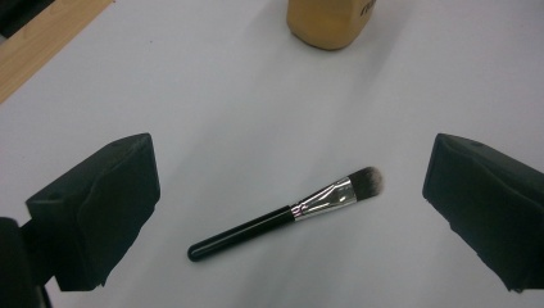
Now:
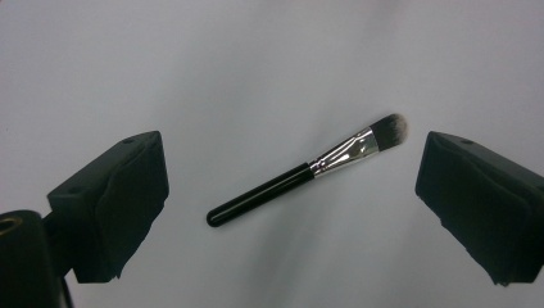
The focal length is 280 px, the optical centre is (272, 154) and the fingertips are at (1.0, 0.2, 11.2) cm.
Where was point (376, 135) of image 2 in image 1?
[354, 185]
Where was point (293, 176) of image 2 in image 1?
[274, 217]
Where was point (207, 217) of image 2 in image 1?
[188, 252]
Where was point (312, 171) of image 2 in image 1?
[293, 213]
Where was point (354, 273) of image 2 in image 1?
out of view
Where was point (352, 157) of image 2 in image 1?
[331, 203]
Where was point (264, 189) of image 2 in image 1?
[245, 227]
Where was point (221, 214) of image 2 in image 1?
[201, 249]
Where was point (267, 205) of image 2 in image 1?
[248, 246]
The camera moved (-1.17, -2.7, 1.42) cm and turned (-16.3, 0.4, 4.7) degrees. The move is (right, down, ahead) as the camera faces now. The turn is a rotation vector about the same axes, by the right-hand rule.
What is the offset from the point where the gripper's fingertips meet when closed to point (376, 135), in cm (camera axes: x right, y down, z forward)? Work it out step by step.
In image 1: (354, 185)
Lens distortion: small
Without the rotation = (354, 185) rotated by (16.3, -0.4, -4.7) degrees = (352, 98)
Parallax in y = 98 − 135 = -37 px
Pixels from centre = 98 − 154 = -56 px
Depth = (focal length × move down − pixels from centre × move ahead) ÷ parallax = (280 × (-2.7) − (-56) × 1.42) ÷ (-37) = (-756 − (-79.52)) ÷ (-37) = -676.48 ÷ (-37) = 18.3 cm
Right of the camera = (x − centre x) × depth ÷ focal length = (376 − 272) × 18.3 ÷ 280 = 6.8 cm
Down from the camera = (y − centre y) × depth ÷ focal length = (135 − 154) × 18.3 ÷ 280 = -1.2 cm
From the fingertips = (right, down, depth) − fingertips = (6.8, -1.2, 18.3) − (1.0, 0.2, 11.2) = (5.8, -1.4, 7.1) cm
Would closing now pinch that exact spot? no
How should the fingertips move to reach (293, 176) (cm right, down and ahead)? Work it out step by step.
In image 1: (274, 217)
Lens distortion: small
Without the rotation = (274, 217) rotated by (16.3, -0.4, -4.7) degrees = (274, 136)
Parallax in y = 136 − 176 = -40 px
Pixels from centre = 136 − 154 = -18 px
Depth = (focal length × move down − pixels from centre × move ahead) ÷ parallax = (280 × (-2.7) − (-18) × 1.42) ÷ (-40) = (-756 − (-25.56)) ÷ (-40) = -730.44 ÷ (-40) = 18.3 cm
Right of the camera = (x − centre x) × depth ÷ focal length = (293 − 272) × 18.3 ÷ 280 = 1.4 cm
Down from the camera = (y − centre y) × depth ÷ focal length = (176 − 154) × 18.3 ÷ 280 = 1.4 cm
From the fingertips = (right, down, depth) − fingertips = (1.4, 1.4, 18.3) − (1.0, 0.2, 11.2) = (0.4, 1.2, 7.1) cm
Would closing now pinch that exact spot? no
